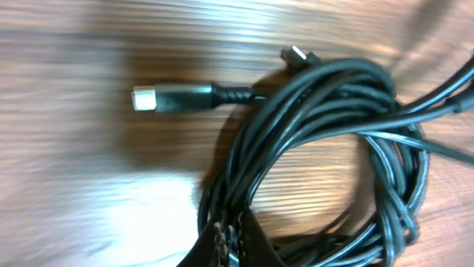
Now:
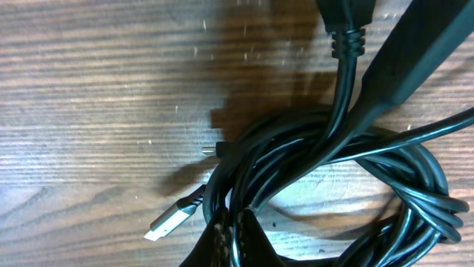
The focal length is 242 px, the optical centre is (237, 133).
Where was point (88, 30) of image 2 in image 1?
out of view
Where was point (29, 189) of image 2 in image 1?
out of view
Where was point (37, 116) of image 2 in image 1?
out of view
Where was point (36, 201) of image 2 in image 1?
out of view
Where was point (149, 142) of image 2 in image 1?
out of view
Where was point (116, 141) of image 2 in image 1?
out of view
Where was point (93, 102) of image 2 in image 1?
out of view
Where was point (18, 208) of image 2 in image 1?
out of view
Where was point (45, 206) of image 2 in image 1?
out of view
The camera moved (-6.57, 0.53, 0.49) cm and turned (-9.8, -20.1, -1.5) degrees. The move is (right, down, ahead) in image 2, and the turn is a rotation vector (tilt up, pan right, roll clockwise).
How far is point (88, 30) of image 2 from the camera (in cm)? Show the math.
Same point in image 1: out of view, so can't triangulate
Depth ≈ 9.6 cm
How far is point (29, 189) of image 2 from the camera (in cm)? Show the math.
Same point in image 1: out of view, so can't triangulate
Depth ≈ 14.4 cm
